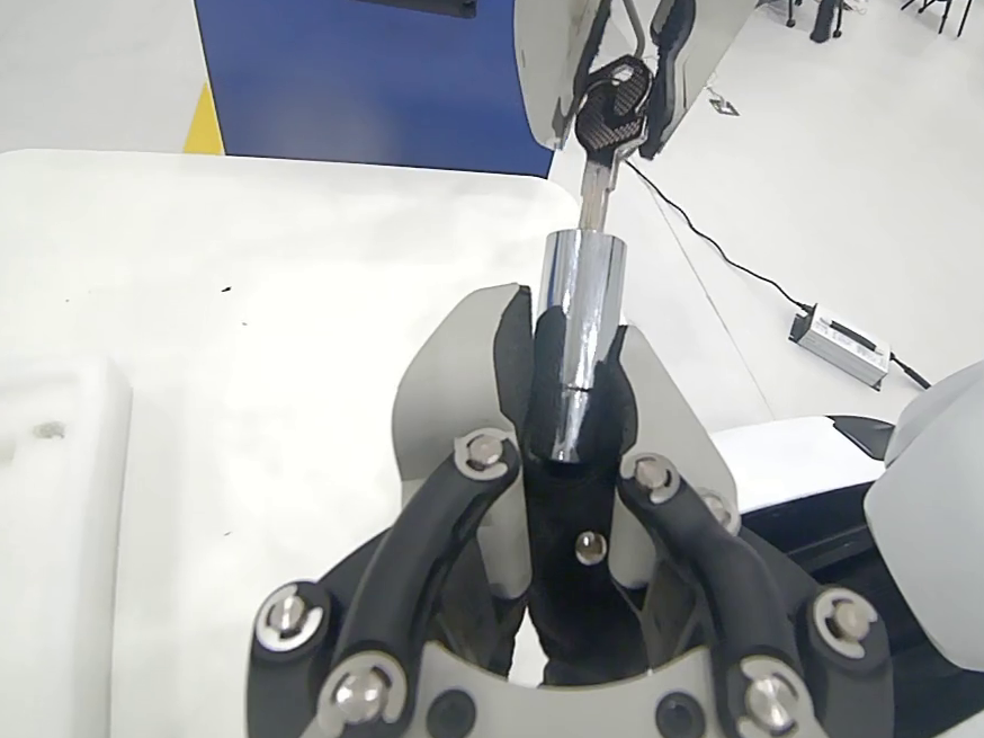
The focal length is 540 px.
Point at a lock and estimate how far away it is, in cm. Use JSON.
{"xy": [584, 298], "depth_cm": 11.1}
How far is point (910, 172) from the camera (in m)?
2.631
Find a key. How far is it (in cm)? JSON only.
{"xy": [613, 110], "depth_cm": 11.7}
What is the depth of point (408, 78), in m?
0.599
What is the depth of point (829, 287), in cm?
181.6
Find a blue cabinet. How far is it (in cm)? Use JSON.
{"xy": [331, 16], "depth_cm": 53.8}
